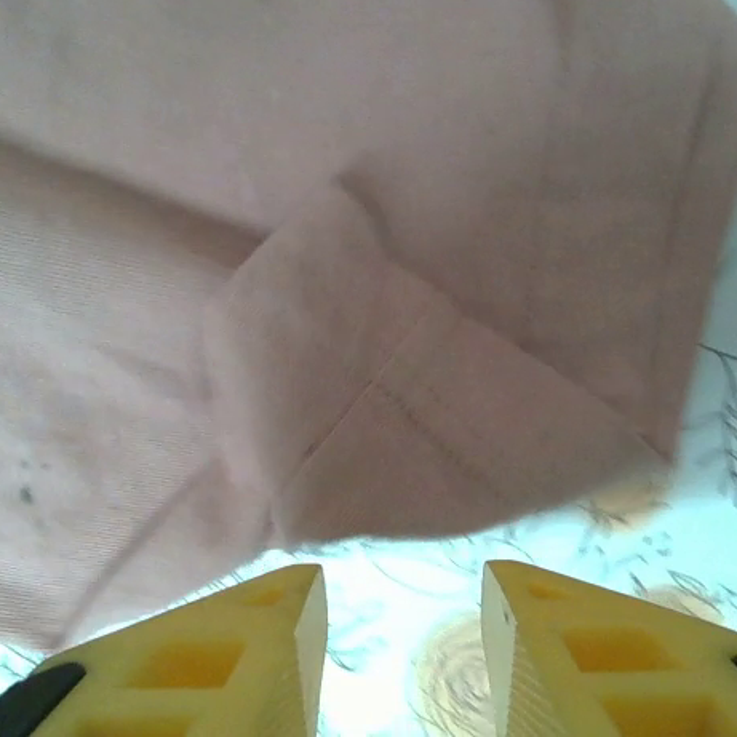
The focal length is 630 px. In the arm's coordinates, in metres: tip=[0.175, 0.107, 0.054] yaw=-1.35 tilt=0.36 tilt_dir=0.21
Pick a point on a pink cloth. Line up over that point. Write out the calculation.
Pink cloth: pixel (269, 258)
Where the gripper would land: (400, 503)
Error right in the picture ≈ -0.026 m
Error up in the picture ≈ 0.053 m
Picture right, in the arm's axes = (cos(yaw), sin(yaw)) = (cos(-1.35), sin(-1.35)) = (0.219, -0.976)
Picture up, in the arm's axes = (-sin(yaw), cos(yaw)) = (0.976, 0.219)
Move = error right × picture right + error up × picture up = -0.026 × (0.219, -0.976) + 0.053 × (0.976, 0.219) = (0.046, 0.037) m
Target = tip + move = (0.175, 0.107) + (0.046, 0.037) = (0.221, 0.144) m
Distance to move = √(0.046² + 0.037²) = 0.059 m
Lined up already (within 0.02 m)? 0.059 ≥ 0.02, so no
